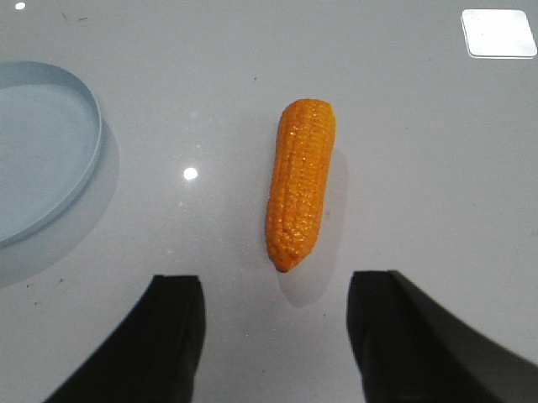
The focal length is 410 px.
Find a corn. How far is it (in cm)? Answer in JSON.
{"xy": [307, 128], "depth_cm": 29.7}
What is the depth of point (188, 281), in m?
0.105
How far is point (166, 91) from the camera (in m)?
0.379
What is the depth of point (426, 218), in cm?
30.9
